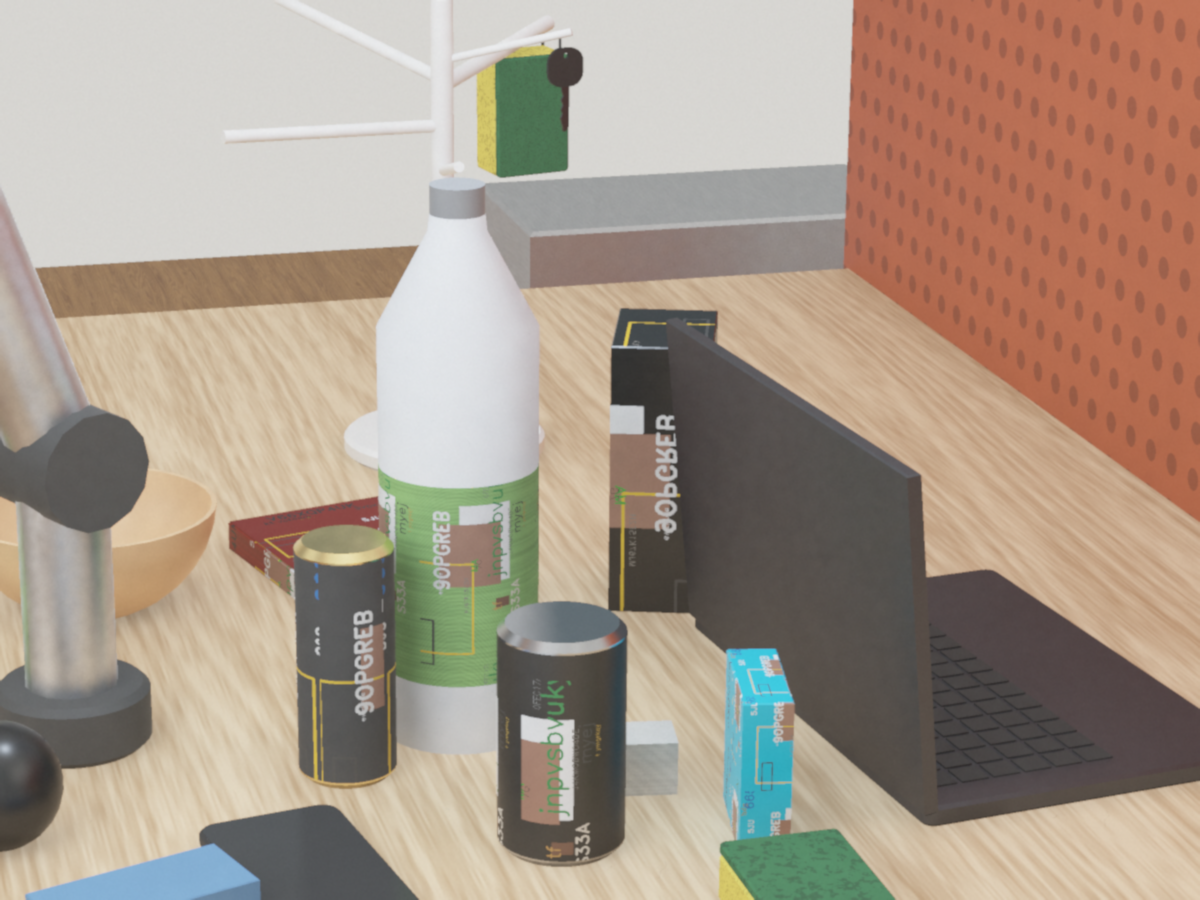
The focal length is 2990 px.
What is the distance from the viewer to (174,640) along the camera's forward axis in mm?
1802

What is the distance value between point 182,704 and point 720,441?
34.3cm

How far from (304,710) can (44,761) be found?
0.151m

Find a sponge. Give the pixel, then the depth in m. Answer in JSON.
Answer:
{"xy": [520, 117], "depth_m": 2.169}

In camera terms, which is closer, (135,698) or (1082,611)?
(135,698)

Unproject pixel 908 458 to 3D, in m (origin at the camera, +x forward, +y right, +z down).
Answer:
(2.147, 0.221, 0.006)

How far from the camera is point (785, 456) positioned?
5.362 ft

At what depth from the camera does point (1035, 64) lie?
222.8 cm

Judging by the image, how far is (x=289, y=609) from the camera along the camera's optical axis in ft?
6.079

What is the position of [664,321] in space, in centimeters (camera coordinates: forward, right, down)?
(185.5, 4.0, -8.0)

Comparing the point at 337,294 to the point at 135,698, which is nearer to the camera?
the point at 135,698

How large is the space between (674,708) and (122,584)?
344 mm

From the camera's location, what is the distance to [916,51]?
245.8 cm

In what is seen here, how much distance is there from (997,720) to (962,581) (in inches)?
8.72

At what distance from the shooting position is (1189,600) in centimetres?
188.2

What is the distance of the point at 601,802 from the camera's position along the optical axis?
1508 millimetres

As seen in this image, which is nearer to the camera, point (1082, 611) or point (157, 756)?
point (157, 756)

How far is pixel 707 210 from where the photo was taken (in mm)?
2901

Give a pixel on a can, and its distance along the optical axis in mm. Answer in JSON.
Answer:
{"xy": [345, 656], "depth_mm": 1574}
